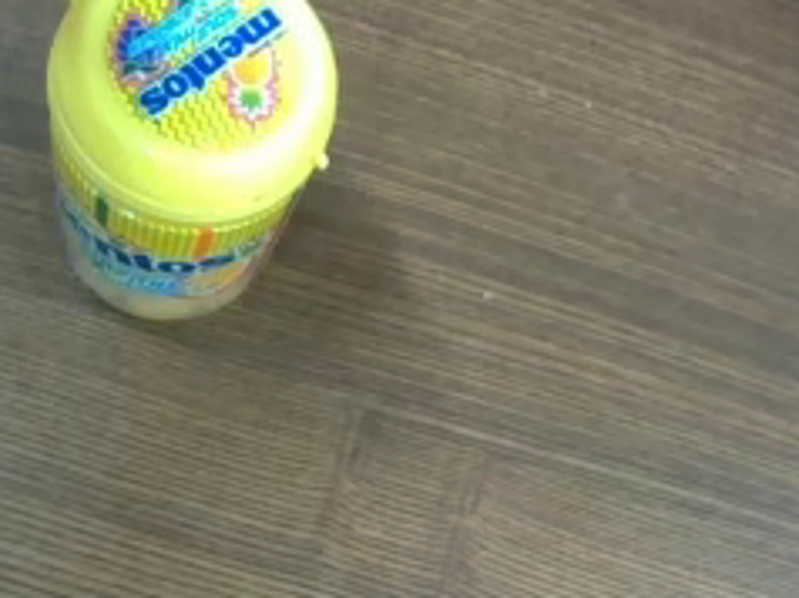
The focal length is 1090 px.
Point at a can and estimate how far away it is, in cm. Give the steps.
Location: (189, 68)
Edges: (52, 131), (330, 131)
Size in the image = 330 - 52 = 278 px
Actual size ≈ 5.4 cm
Depth = focal length × actual size / size in the image = 1090 × 5.4 / 278 = 21.2 cm
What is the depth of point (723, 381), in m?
0.316
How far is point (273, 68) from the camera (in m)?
0.208
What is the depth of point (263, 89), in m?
0.208
